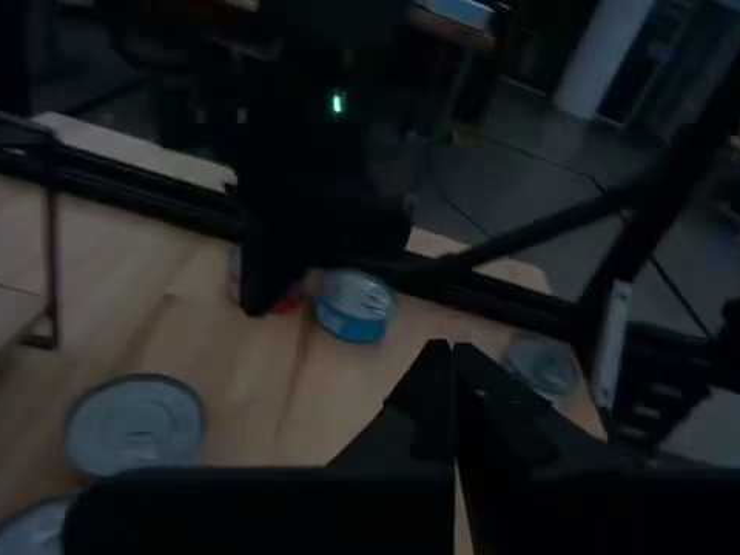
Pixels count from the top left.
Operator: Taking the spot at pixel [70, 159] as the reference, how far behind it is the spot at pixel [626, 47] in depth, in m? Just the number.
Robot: 3.426
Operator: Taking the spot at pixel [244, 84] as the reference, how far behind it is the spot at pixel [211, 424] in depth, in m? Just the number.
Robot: 0.138
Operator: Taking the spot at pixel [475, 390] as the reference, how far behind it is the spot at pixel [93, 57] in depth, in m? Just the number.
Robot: 3.211
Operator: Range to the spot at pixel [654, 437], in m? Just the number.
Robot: 0.684
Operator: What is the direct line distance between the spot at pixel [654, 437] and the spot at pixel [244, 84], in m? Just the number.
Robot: 0.719
